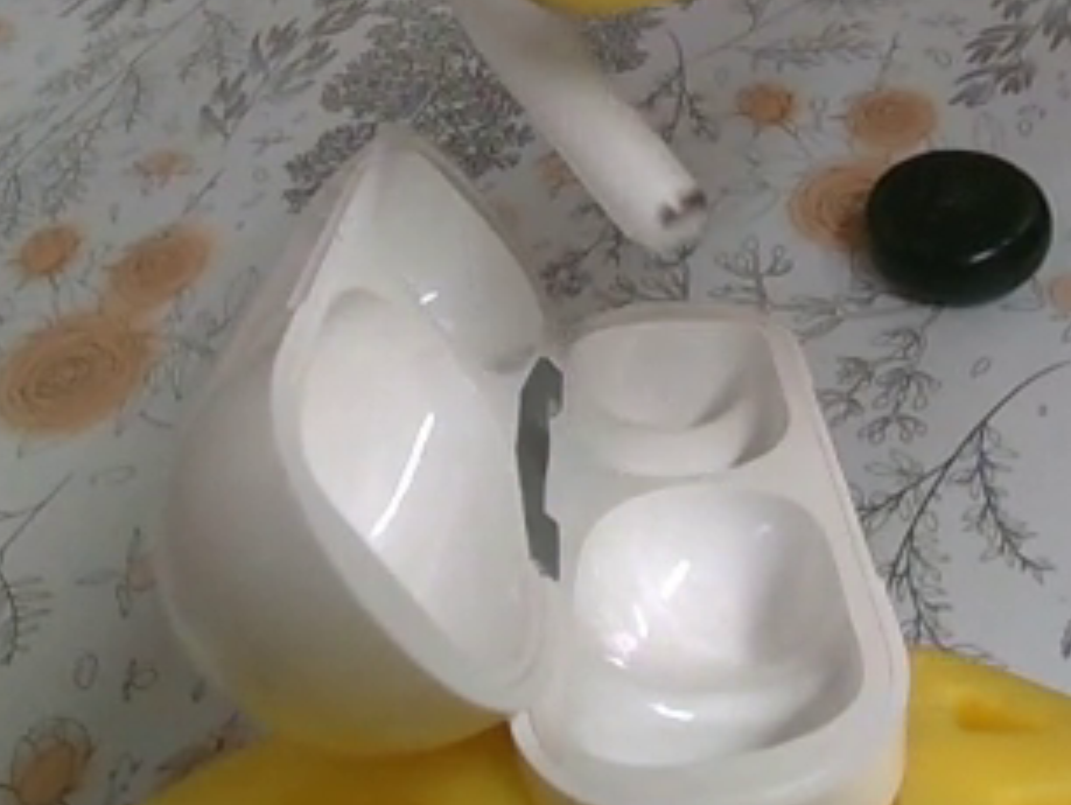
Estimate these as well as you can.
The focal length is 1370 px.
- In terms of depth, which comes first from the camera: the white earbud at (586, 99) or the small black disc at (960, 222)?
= white earbud
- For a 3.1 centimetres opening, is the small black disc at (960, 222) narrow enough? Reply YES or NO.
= NO
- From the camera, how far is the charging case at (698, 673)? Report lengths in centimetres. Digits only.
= 7.3
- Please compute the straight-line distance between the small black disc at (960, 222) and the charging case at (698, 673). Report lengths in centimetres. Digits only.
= 28.8
